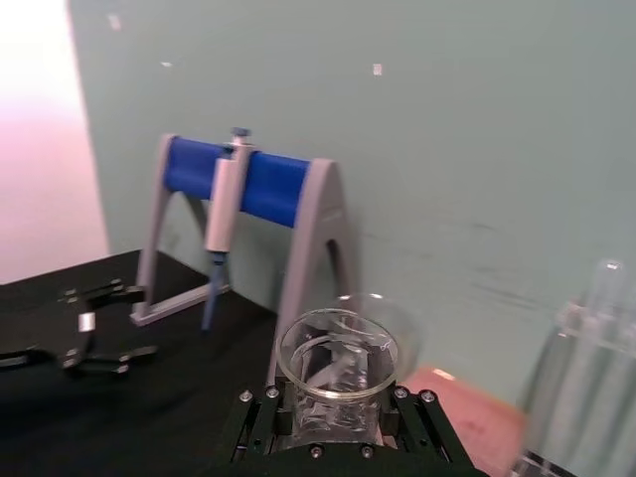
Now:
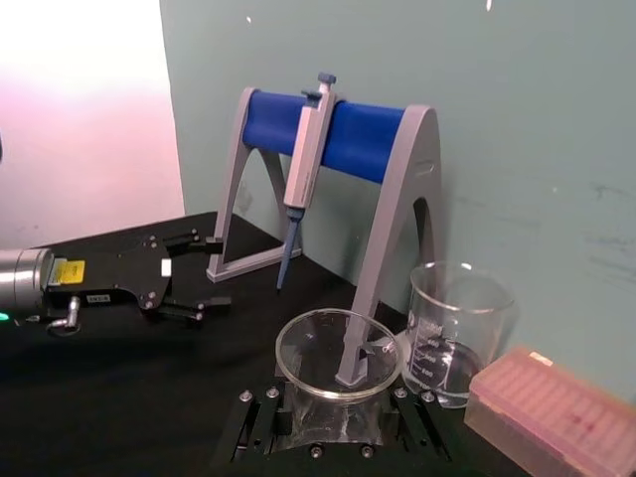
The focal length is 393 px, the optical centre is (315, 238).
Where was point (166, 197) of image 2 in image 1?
[87, 235]
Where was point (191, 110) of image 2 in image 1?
[110, 148]
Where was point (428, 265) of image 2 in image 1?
[344, 298]
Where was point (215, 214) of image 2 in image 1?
[138, 254]
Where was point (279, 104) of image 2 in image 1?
[199, 151]
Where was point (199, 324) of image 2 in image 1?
[123, 375]
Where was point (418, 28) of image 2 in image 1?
[323, 86]
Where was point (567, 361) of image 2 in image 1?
[465, 374]
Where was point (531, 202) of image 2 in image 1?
[425, 238]
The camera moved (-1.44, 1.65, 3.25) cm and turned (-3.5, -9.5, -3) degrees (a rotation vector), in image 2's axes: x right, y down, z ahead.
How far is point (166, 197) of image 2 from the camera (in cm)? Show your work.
In image 1: (87, 235)
Lens distortion: small
Corrected for the turn = (87, 235) rotated by (3.5, 9.5, 3) degrees = (168, 203)
Shift in y = 203 - 197 = 6 px, too small to triangulate
Depth by eye ≈ 106.8 cm
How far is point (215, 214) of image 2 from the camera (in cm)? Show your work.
In image 1: (138, 254)
Lens distortion: small
Corrected for the turn = (138, 254) rotated by (3.5, 9.5, 3) degrees = (212, 223)
Shift in y = 223 - 214 = 9 px, too small to triangulate
Depth by eye ≈ 84.0 cm
